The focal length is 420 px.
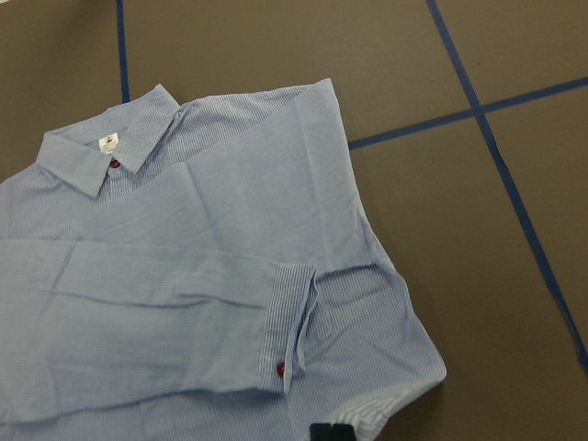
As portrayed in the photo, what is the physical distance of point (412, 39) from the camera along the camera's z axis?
1.644 feet

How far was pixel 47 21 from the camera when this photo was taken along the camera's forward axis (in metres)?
0.620

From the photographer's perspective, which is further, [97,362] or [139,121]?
[139,121]

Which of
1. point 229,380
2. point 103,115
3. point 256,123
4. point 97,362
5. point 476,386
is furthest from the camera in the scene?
point 103,115

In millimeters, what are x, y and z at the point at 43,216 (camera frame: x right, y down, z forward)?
(-295, -3, 498)

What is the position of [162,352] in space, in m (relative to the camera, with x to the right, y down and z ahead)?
(-0.129, 0.130, 0.414)

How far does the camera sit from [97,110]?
1.791 feet

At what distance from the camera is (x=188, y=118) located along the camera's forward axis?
51.6cm

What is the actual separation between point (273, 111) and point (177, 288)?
229 millimetres

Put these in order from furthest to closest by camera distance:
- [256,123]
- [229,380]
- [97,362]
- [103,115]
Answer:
[103,115] → [256,123] → [97,362] → [229,380]

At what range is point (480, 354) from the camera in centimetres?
37.8

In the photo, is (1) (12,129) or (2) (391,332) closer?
(2) (391,332)

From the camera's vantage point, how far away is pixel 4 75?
0.597 metres

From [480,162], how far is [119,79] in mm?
454

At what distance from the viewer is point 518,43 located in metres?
0.475

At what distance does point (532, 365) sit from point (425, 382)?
0.305 ft

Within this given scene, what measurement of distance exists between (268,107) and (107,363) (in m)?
0.327

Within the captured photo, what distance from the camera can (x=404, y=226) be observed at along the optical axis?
428 mm

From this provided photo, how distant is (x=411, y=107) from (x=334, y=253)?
18.7 centimetres

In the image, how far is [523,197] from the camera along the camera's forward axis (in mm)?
417

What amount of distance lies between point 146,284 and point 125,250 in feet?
0.156

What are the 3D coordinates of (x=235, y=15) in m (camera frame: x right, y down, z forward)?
(-0.079, -0.270, 0.562)

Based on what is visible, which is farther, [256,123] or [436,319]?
[256,123]
